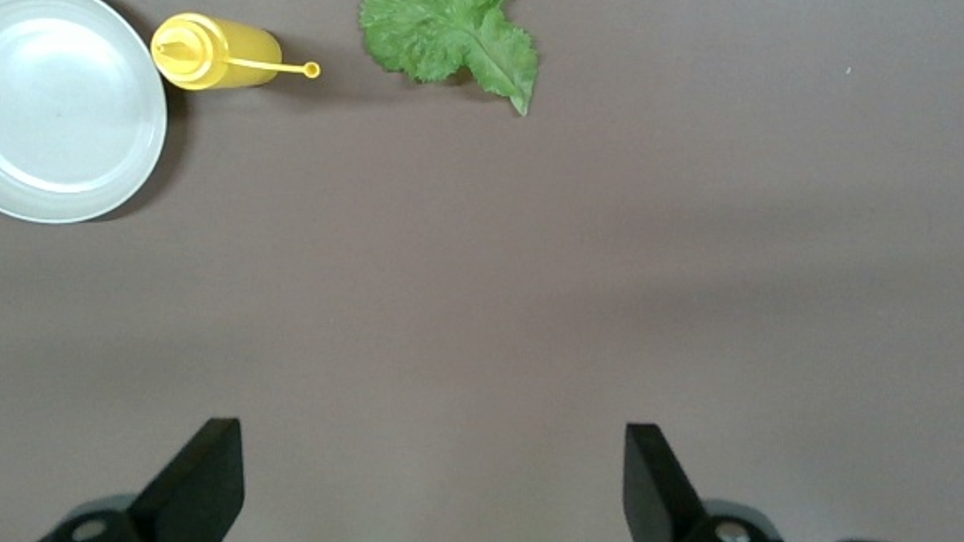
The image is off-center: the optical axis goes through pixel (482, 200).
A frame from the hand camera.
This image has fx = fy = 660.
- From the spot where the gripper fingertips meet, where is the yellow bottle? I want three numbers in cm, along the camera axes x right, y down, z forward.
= -16.1, -15.0, 23.6
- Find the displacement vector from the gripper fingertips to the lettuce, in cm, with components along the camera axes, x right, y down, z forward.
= -3.0, -20.8, 37.0
